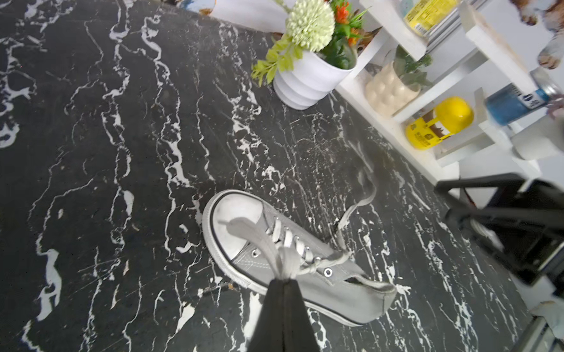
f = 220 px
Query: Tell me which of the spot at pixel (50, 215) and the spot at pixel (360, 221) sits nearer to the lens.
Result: The spot at pixel (50, 215)
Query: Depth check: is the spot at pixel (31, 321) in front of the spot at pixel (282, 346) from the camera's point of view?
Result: No
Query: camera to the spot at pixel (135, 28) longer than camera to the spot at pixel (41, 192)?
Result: Yes
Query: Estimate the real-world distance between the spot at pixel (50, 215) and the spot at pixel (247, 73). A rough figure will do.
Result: Approx. 32 cm
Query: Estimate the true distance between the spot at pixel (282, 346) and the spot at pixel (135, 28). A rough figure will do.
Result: Approx. 43 cm
